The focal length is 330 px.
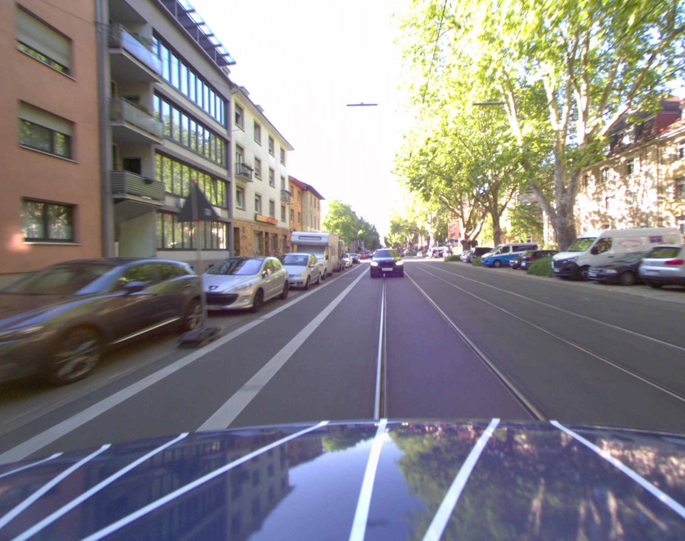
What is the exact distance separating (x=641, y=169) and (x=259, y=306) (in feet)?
110

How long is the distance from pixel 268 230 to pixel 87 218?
61.2 feet

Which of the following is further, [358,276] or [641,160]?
[641,160]

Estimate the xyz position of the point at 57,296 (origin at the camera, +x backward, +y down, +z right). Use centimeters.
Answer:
(-584, 37, -437)

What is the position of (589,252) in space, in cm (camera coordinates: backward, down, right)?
(-1386, -81, 1139)

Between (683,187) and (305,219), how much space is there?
3798 cm

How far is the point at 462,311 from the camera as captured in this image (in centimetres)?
879

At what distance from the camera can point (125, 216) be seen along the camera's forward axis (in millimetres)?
15790

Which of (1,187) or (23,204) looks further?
(23,204)

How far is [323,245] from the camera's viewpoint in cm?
1971

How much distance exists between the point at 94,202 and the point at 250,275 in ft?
25.4

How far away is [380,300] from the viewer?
11.1m

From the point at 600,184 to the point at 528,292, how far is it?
94.2 feet

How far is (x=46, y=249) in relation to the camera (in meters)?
11.8

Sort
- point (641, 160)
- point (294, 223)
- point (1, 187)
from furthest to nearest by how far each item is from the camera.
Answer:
point (294, 223) > point (641, 160) > point (1, 187)

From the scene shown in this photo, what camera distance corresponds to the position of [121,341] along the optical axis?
17.8ft

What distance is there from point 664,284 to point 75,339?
15232 mm

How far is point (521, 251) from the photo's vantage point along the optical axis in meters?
26.4

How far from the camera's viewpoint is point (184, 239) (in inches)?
774

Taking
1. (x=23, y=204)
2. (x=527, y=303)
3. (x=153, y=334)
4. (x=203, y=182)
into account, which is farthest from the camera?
(x=203, y=182)

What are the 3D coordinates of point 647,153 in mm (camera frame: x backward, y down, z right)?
(-24279, -9791, 25663)

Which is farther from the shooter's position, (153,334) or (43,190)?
(43,190)

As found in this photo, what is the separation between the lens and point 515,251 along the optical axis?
86.0ft
